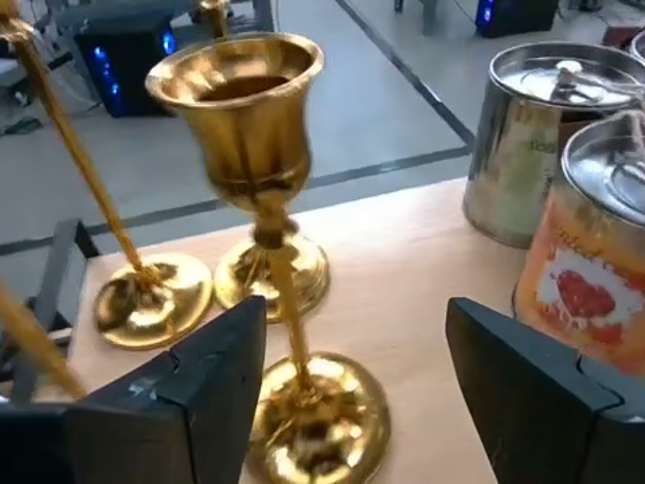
Question: how much do i slide the jaws over and up or down so they're lined up on the tins seen at (636, 242)
I need it in centimeters. Format: JSON Count right and down as positive.
Answer: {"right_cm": 10.0, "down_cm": -0.6}

Question: With 2.3 centimetres more along my pointing direction, would I still be short of the tins seen at (636, 242)? Format: JSON
Answer: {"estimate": true}

